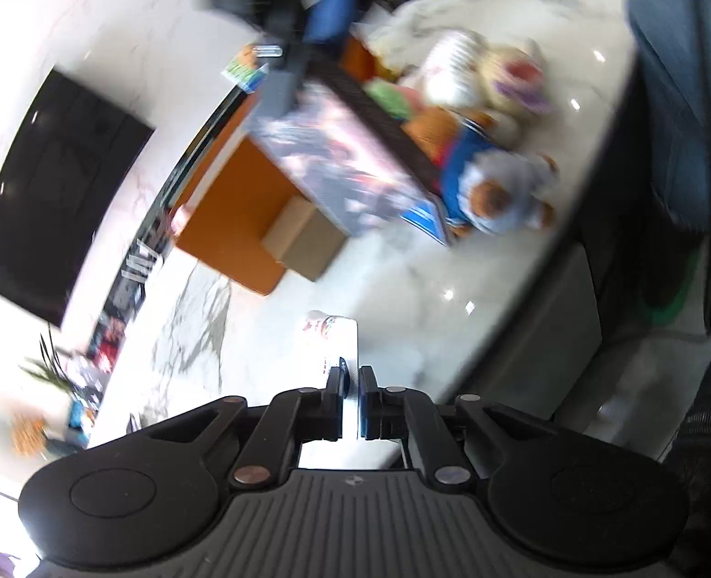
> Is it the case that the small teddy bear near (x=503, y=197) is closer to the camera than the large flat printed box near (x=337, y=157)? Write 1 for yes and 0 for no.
0
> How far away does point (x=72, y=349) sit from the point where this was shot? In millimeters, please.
1546 millimeters.
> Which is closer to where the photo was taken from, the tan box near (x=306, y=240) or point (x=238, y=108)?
The tan box near (x=306, y=240).
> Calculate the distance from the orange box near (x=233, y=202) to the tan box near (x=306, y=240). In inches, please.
3.5 inches.
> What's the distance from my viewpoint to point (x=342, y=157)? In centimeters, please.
13.0 centimeters.
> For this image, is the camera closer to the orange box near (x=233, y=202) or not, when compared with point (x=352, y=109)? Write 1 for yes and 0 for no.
0
